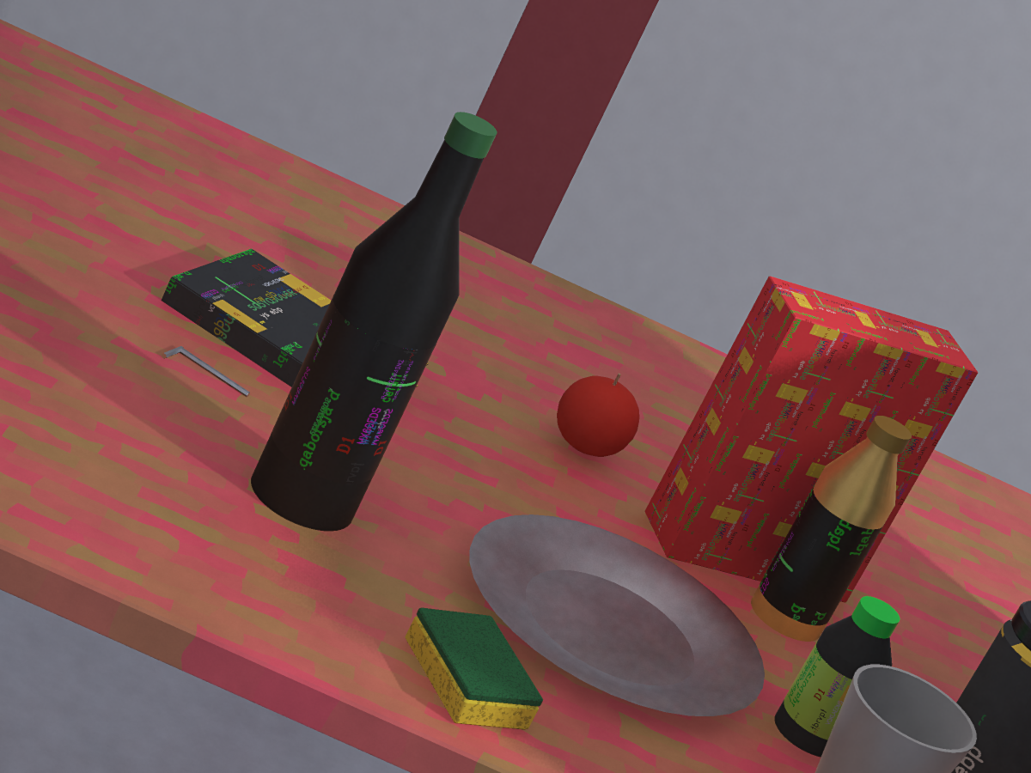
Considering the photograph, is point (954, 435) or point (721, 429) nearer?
point (721, 429)

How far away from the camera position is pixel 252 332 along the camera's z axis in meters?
2.031

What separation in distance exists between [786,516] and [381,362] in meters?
0.402

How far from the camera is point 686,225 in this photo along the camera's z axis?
4374 millimetres

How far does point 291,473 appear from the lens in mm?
1843

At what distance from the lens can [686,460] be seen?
2.056 m

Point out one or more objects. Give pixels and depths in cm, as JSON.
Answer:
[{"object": "plate", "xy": [617, 615], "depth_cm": 192.8}, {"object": "sponge", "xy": [473, 669], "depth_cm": 173.6}]

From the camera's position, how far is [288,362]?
202.3 cm

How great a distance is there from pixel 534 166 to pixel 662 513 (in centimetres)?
117.0

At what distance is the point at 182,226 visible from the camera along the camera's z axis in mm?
2190

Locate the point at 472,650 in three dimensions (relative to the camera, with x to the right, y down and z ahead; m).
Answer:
(-0.027, 0.170, 1.756)

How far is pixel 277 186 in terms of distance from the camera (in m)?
2.340

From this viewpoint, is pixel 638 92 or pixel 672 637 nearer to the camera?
pixel 672 637

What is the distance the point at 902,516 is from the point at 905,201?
2.059 m

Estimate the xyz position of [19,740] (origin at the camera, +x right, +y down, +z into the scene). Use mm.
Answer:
(-547, 391, 3013)

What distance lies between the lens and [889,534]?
225.7 cm

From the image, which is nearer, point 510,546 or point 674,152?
point 510,546

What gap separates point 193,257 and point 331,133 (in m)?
2.290
